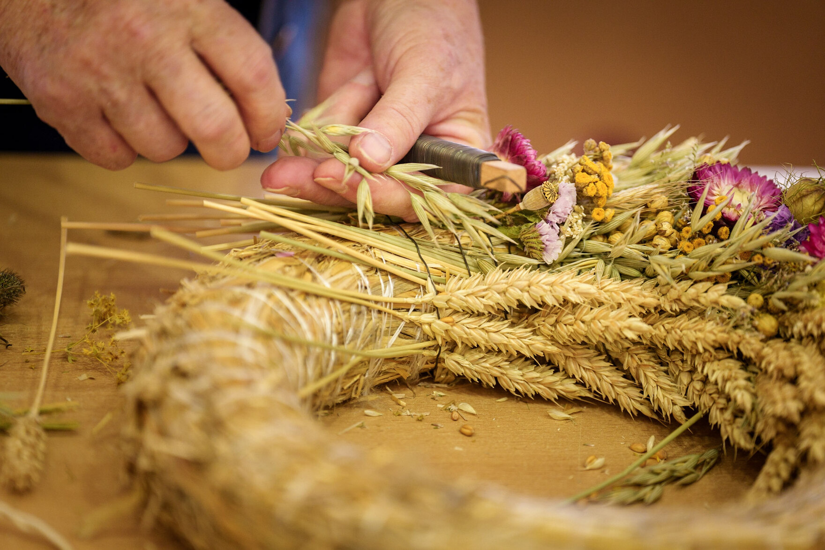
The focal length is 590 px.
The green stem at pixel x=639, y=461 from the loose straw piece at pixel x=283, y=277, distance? About 15.2 cm.
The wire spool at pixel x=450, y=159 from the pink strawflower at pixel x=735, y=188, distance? About 13.0 cm.
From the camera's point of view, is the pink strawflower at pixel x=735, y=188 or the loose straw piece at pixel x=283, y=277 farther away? The pink strawflower.
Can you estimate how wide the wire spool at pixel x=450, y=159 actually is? About 1.7 cm.
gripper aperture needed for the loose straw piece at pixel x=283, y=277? About 0.3 cm.
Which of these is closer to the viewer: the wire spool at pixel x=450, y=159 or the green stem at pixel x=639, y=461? The green stem.
